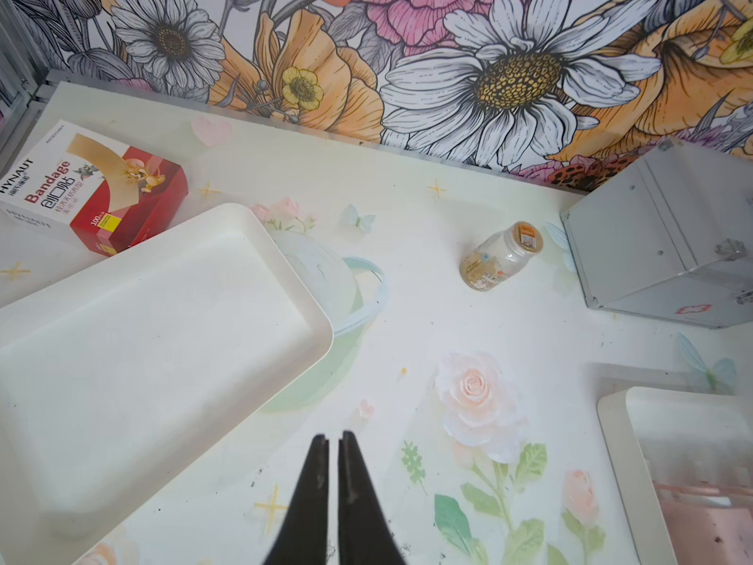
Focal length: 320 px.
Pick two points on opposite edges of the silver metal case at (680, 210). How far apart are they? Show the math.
True size ≈ 24.2 cm
Edges: (680, 145), (680, 322)
Size in pixels = 322 - 145 = 177 px
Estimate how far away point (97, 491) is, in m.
0.254
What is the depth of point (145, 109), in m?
0.423
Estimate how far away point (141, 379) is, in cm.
29.1
